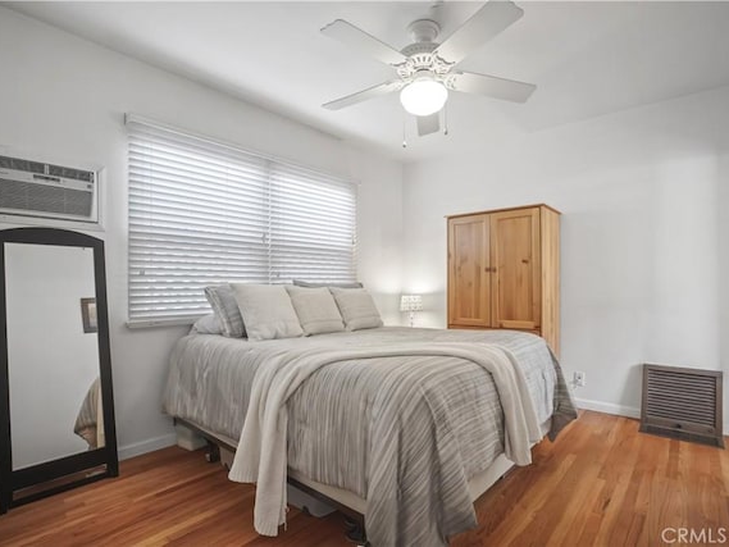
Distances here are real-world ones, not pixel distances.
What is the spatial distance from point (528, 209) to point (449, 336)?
4.69 feet

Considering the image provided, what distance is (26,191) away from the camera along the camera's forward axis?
7.52 ft

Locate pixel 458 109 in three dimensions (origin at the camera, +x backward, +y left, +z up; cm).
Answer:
(-333, -79, 138)

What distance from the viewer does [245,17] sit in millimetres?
2245

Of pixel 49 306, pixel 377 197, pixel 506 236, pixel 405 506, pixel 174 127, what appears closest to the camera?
pixel 405 506

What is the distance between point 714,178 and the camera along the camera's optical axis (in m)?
2.90

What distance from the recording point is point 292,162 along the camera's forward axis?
3.65 meters

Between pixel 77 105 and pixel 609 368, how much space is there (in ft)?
14.3

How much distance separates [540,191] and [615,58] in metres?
1.41

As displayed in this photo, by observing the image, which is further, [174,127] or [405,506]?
[174,127]

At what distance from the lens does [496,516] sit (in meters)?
1.85

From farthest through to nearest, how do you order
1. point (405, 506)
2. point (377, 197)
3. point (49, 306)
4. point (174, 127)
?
1. point (377, 197)
2. point (174, 127)
3. point (49, 306)
4. point (405, 506)

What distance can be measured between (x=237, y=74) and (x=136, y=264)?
1488 millimetres

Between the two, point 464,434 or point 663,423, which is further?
point 663,423

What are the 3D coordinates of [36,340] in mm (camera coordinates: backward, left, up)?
(-2234, 1764, -360)

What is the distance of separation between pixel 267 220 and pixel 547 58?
2420mm

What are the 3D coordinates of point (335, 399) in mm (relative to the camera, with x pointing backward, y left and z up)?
(-1624, 116, -509)

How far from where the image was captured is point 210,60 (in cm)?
270

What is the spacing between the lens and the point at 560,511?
74.0 inches

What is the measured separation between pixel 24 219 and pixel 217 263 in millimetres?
1132

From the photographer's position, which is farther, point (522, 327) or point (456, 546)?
point (522, 327)

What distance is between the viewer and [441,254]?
4616 mm

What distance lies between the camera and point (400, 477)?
141 cm
